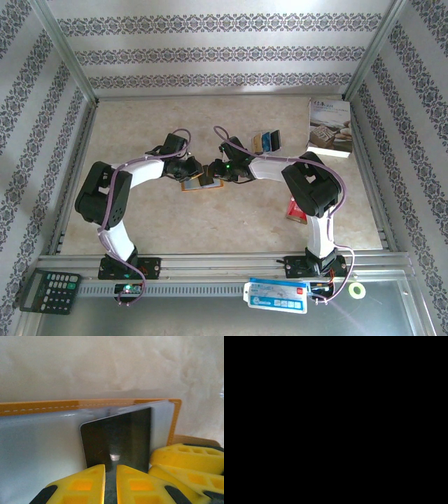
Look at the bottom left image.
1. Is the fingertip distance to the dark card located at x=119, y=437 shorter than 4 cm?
yep
